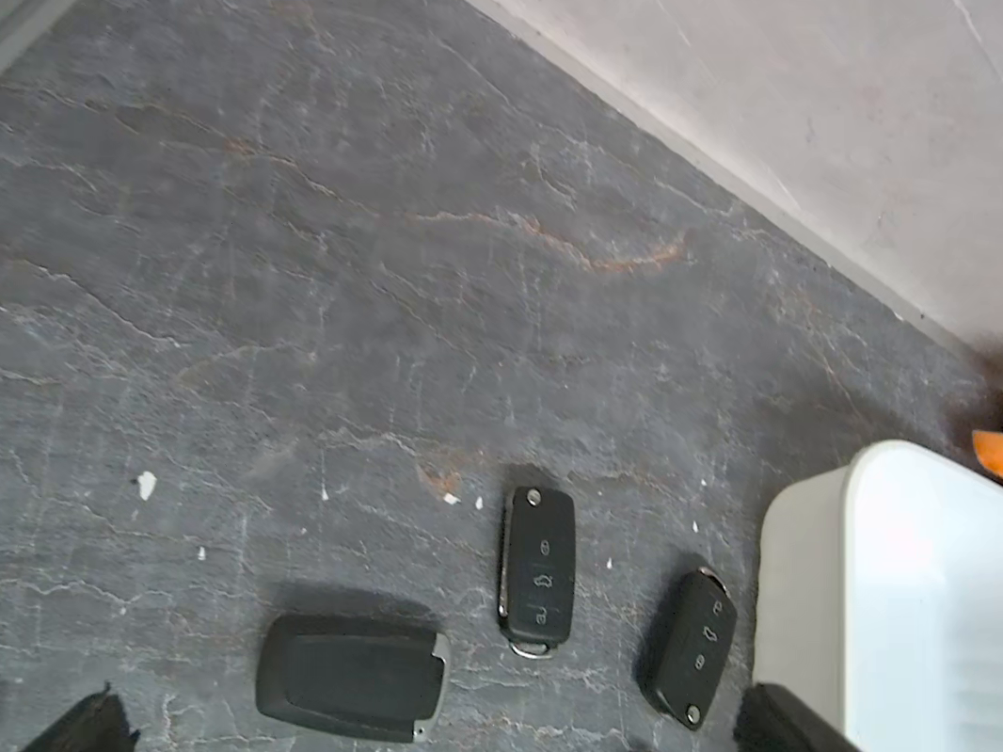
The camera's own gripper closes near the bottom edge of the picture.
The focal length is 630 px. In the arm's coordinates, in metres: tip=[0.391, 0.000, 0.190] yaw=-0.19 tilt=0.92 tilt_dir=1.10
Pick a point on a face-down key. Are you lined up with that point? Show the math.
Face-down key: at (353, 677)
Going straight down, the gripper lands at: (285, 689)
Gap right in the image ≈ 0.026 m
Gap up in the image ≈ 0.004 m
Image right, in the arm's axes = (cos(yaw), sin(yaw)) = (cos(-0.19), sin(-0.19)) = (0.982, -0.189)
Image up, in the arm's axes = (-sin(yaw), cos(yaw)) = (0.189, 0.982)
Move = gap right × image right + gap up × image up = 0.026 × (0.982, -0.189) + 0.004 × (0.189, 0.982) = (0.026, -0.001) m
Target = tip + move = (0.391, 0.000) + (0.026, -0.001) = (0.417, -0.001) m
Distance to move = √(0.026² + (-0.001)²) = 0.026 m
Lined up (within 0.02 m)? 0.026 ≥ 0.02, so no
